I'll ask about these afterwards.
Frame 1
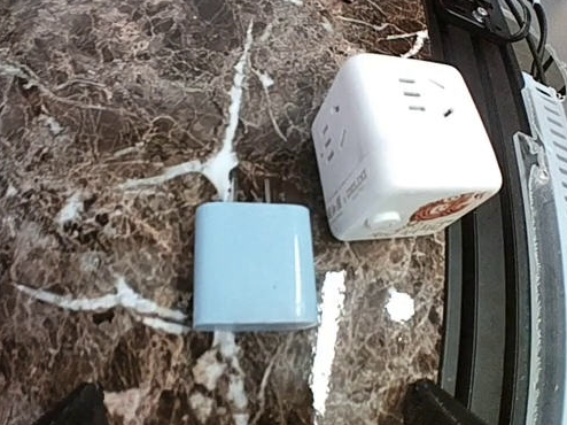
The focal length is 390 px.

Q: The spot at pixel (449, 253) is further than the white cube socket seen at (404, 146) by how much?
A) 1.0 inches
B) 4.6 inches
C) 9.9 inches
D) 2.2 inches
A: D
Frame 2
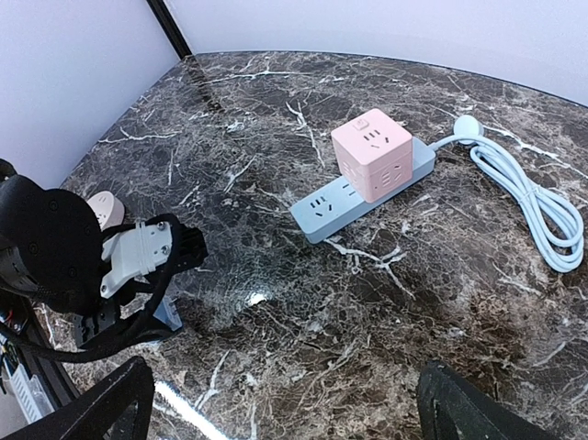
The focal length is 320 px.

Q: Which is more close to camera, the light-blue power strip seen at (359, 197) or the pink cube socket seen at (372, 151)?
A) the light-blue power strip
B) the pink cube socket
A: B
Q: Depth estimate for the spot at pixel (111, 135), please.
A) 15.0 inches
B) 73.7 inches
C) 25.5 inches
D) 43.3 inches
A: C
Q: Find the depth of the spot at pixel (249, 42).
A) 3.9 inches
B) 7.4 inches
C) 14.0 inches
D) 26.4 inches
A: D
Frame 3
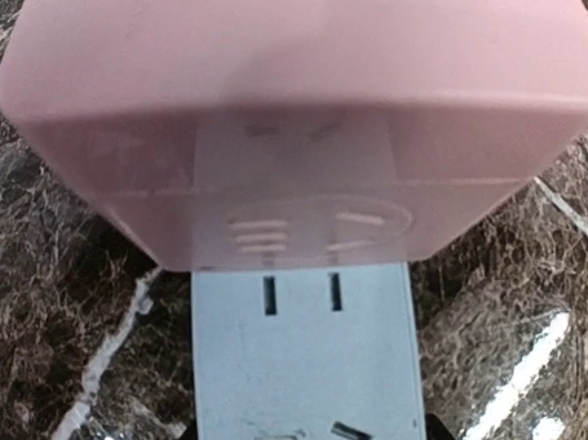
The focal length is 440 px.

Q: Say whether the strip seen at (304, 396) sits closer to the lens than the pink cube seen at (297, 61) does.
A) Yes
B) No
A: B
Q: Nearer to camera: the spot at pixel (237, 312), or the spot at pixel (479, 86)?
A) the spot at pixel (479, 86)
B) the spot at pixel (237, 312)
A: A
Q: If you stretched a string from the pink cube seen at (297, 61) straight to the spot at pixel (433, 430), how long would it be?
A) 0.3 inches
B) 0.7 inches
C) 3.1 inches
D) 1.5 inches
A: C
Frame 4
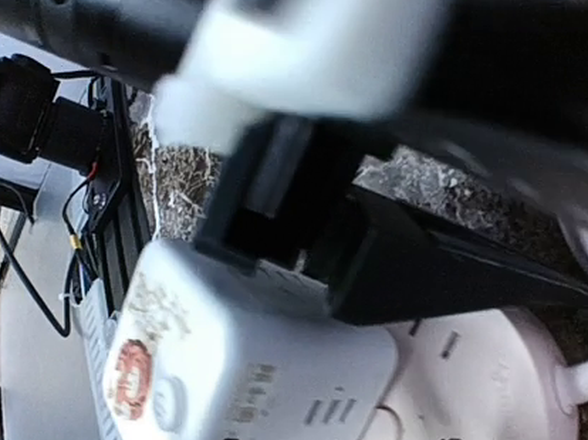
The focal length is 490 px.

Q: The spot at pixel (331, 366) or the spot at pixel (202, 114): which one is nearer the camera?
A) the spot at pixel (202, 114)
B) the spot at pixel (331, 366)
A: A
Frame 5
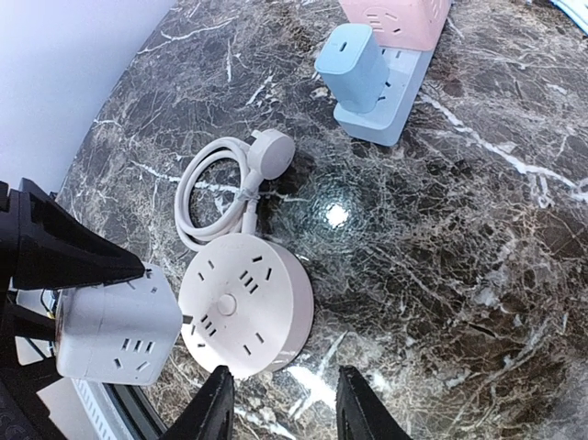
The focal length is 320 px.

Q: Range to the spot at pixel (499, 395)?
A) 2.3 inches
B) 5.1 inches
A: B
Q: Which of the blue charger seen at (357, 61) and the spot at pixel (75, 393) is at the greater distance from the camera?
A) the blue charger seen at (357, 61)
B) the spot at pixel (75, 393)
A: B
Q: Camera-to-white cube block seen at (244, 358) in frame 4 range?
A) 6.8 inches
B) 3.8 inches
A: B
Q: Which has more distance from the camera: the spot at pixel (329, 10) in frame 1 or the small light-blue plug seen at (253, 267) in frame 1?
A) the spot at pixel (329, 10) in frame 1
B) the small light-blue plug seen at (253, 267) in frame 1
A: A
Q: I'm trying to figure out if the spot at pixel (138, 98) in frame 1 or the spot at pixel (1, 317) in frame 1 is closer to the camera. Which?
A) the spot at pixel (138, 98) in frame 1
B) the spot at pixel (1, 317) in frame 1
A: B
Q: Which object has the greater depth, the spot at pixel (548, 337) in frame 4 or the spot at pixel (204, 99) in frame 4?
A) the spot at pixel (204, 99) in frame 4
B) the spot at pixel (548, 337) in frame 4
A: B
